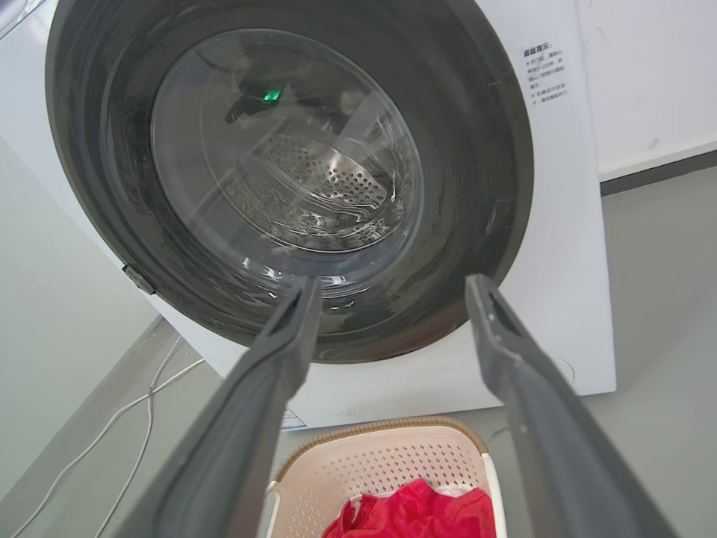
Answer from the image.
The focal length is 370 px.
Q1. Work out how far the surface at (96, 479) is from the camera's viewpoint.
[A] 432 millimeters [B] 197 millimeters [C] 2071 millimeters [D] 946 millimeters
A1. D

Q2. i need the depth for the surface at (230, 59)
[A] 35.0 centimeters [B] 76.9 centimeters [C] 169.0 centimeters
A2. A

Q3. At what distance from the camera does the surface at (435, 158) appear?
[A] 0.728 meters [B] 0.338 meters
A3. B

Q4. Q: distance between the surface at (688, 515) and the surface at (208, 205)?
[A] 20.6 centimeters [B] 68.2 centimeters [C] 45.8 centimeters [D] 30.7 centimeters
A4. B

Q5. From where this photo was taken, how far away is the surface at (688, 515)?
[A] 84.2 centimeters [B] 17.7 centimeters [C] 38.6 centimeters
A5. C

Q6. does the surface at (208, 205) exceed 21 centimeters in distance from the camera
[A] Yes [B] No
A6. A

